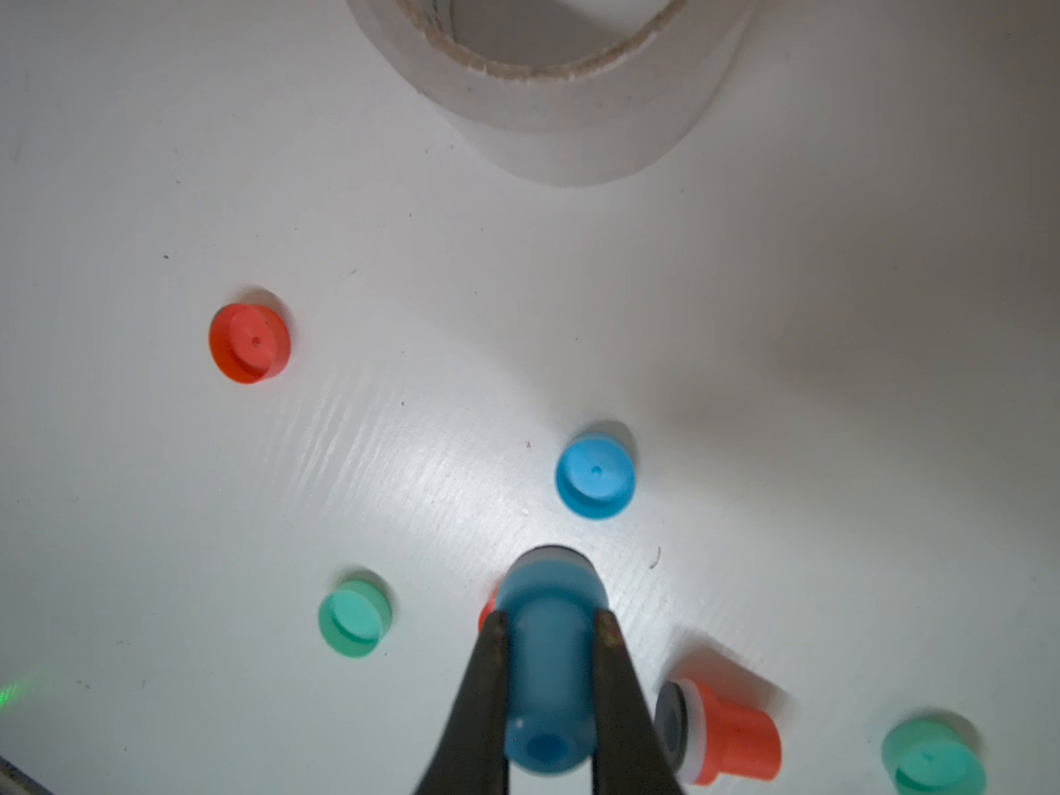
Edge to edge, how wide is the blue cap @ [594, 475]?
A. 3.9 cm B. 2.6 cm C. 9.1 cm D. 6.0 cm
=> B
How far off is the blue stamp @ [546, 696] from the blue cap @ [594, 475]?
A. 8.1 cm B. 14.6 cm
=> A
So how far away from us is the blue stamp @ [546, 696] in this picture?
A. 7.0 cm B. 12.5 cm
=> A
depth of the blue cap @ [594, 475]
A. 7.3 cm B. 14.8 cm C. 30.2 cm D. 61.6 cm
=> B
